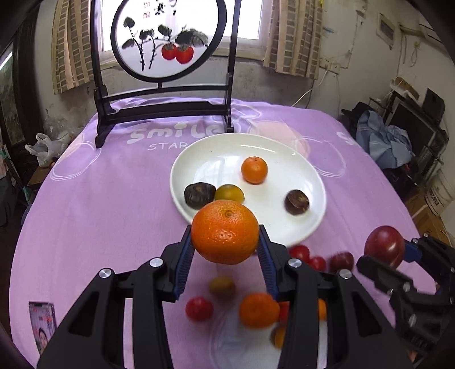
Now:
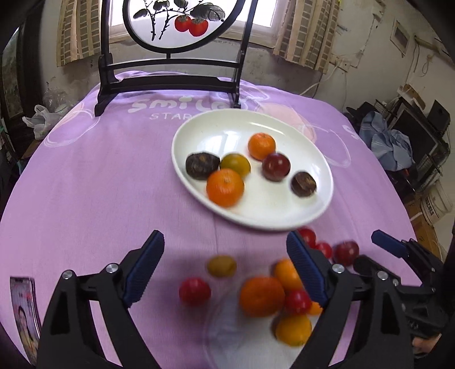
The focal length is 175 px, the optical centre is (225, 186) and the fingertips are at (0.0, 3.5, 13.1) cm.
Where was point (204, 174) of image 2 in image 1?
[201, 203]
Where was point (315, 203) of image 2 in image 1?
[309, 219]
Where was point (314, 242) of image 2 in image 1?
[308, 257]
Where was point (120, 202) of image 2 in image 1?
[128, 233]
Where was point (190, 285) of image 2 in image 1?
[195, 303]
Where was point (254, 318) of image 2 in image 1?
[254, 330]
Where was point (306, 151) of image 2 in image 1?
[299, 168]
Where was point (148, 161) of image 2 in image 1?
[150, 193]
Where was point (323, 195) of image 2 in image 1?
[317, 210]
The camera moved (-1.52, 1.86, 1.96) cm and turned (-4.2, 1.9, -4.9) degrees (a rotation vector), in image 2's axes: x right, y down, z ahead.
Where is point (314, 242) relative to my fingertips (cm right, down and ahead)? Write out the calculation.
Same point in image 1: (308, 257)
Lens distortion: large, but it mostly cancels out here
Without the rotation = (308, 257) rotated by (4.2, -1.9, 4.9) degrees = (293, 248)
Parallax in x = 293 - 314 = -21 px
Pixels from centre = 293 - 225 = 68 px
Depth = (focal length * move right - pixels from centre * move ahead) / parallax = (175 * (-1.52) - 68 * 1.96) / (-21) = (-266 - 133.28) / (-21) = -399.28 / (-21) = 19.0 cm
Right of the camera ~ 11.2 cm
Down from the camera ~ 7.0 cm
Offset = (right, down, depth) - fingertips = (11.2, 7.0, 19.0) - (0.0, 3.5, 13.1) = (11.2, 3.5, 5.9) cm
Between the fingers? no
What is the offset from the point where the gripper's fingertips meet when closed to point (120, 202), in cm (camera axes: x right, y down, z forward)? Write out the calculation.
Same point in image 1: (128, 233)
Lens distortion: too large to triangulate
Depth by eye ~ 19.7 cm
Right of the camera ~ -13.5 cm
Down from the camera ~ 2.1 cm
Offset = (right, down, depth) - fingertips = (-13.5, 2.1, 19.7) - (0.0, 3.5, 13.1) = (-13.5, -1.4, 6.6) cm
Between the fingers? no
